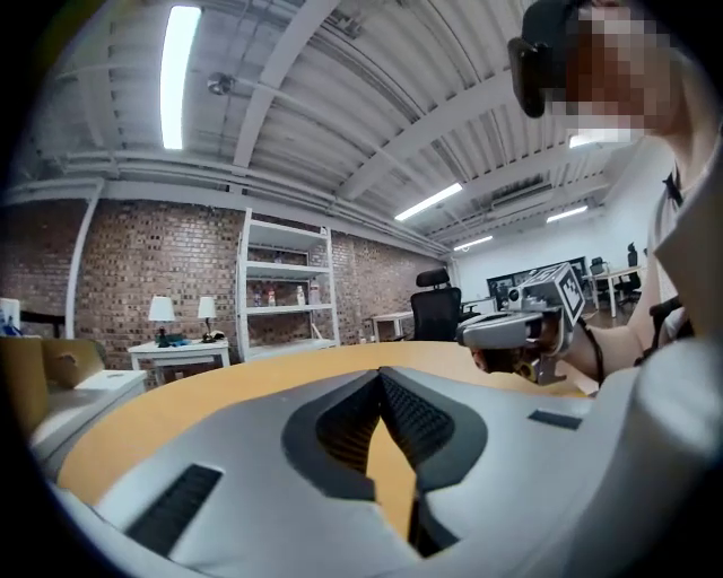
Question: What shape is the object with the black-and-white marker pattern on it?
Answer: It is shaped like a cube.

Question: From the camera, how far is the black office chair at pixel <440, 306>?
Answer: 1.49 meters from the camera.

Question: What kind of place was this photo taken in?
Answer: It was taken in a large indoor workspace with a brick wall, a white beamed ceiling and office furniture.

Question: Check whether the distance from the camera to the white shelf rack at pixel <288, 288> exceeds 1 meter.
Answer: Yes.

Question: From where this photo was taken, how far away is the spot at pixel <328, 243>?
Answer: Roughly 1.98 meters from the viewpoint.

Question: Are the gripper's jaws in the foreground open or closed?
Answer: The jaws look nearly closed, with their tips together and a narrow gap between them nearer the camera.

